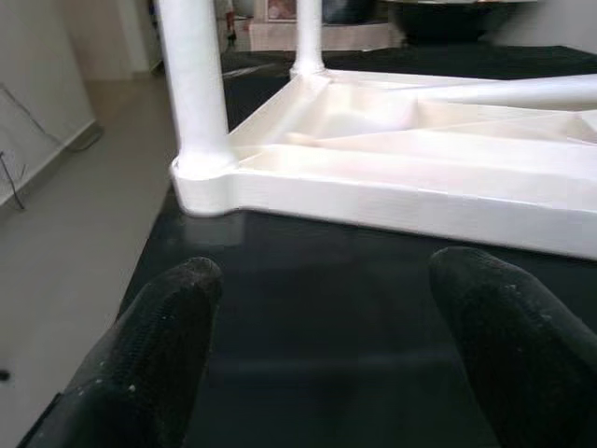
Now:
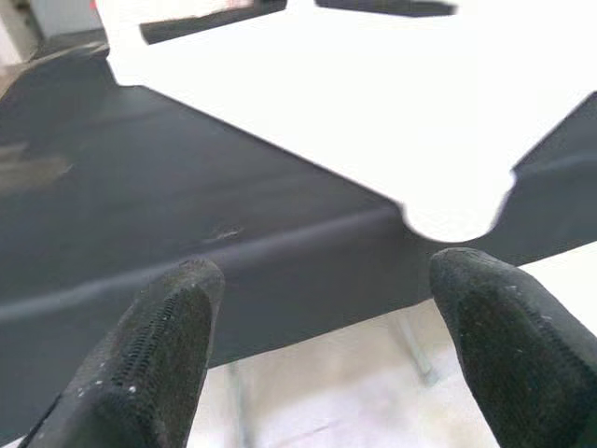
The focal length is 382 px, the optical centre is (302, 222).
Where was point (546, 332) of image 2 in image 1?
on the gripper
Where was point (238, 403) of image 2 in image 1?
out of view
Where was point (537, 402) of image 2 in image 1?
on the gripper
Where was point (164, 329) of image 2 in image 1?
on the gripper
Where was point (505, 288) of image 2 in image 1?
on the gripper
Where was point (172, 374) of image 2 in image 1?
on the gripper
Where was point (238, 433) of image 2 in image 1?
out of view
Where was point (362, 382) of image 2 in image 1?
out of view
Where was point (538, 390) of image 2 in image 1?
on the gripper
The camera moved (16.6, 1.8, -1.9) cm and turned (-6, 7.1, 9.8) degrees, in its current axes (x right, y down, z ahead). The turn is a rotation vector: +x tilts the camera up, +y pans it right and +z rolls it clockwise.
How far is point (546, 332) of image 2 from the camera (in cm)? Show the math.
In image 1: it moves with the camera, so can't triangulate
Depth by eye ≈ 6.3 cm
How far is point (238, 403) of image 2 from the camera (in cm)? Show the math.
In image 1: out of view, so can't triangulate
Depth by eye ≈ 79.6 cm
